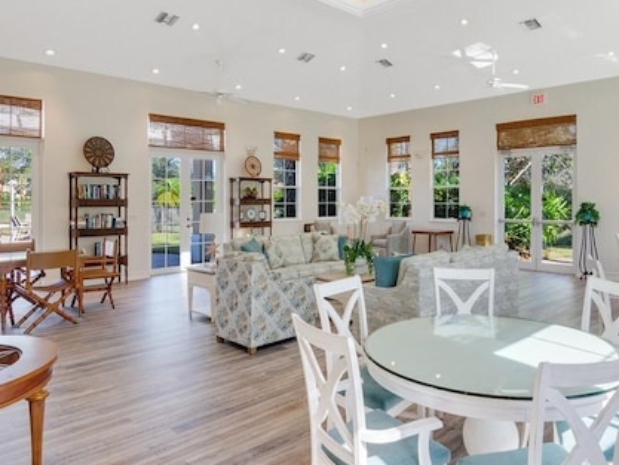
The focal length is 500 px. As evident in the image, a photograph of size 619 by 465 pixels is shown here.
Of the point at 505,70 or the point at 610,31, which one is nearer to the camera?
the point at 610,31

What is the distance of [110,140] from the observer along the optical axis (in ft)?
28.3

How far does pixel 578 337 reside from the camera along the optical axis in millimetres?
2376

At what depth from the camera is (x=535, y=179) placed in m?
9.22

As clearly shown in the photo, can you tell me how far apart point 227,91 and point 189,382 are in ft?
21.4

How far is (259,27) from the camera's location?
7545 millimetres

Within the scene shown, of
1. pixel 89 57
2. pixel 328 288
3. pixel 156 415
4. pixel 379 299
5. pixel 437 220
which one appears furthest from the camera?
pixel 437 220

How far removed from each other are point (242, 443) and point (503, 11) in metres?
6.33

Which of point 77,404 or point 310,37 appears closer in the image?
point 77,404

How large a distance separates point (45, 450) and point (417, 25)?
699 cm

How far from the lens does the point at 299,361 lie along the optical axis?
4440 mm

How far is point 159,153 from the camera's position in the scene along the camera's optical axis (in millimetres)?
9272

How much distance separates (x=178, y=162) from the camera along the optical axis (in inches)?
376

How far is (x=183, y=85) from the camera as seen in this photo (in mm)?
9205

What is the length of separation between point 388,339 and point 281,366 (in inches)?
81.8

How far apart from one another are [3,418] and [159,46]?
19.3 feet

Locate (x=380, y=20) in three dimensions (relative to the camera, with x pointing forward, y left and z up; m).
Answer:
(7.45, -1.12, 3.31)

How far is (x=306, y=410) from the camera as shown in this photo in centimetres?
349

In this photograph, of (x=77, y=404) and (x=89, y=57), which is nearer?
(x=77, y=404)

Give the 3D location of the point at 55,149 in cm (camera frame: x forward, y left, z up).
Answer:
(814, 394, 133)

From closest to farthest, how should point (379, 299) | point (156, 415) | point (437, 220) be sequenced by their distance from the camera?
point (156, 415) < point (379, 299) < point (437, 220)

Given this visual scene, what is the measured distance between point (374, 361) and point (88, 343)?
12.9 ft

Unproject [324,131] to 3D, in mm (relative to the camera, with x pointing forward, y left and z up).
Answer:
(11771, -381, 2434)
